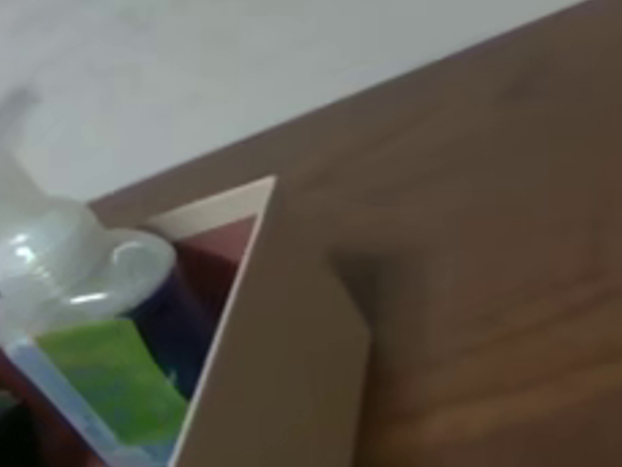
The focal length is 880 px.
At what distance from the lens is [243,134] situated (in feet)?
2.181

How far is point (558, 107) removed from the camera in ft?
1.566

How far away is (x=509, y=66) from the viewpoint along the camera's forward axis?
547 millimetres

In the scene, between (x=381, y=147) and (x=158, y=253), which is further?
(x=381, y=147)

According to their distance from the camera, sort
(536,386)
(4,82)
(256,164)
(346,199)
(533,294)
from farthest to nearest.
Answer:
(4,82) > (256,164) > (346,199) > (533,294) > (536,386)

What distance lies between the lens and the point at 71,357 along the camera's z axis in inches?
13.60

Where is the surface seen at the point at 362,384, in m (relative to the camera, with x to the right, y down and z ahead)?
(0.023, 0.063, 0.379)

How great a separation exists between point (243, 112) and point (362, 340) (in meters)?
0.306

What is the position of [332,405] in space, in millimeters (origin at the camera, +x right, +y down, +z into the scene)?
(10, 65, 345)

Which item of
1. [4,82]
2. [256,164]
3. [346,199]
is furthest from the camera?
[4,82]

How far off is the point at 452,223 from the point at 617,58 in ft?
0.505

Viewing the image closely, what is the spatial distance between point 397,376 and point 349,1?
1.020 ft

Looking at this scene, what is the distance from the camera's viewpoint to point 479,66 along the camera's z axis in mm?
567

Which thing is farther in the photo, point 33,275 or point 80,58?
point 80,58

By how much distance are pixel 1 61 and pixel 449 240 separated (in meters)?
0.380

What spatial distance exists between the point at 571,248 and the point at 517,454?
4.28 inches

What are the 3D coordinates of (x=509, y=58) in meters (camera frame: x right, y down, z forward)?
(0.130, -0.114, 0.558)

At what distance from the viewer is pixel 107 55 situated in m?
0.639

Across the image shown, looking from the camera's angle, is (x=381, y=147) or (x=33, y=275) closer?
(x=33, y=275)

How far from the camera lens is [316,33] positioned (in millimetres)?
612

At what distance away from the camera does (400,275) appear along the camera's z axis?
0.427m

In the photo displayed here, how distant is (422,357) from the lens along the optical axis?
374 millimetres

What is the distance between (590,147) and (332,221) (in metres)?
0.150
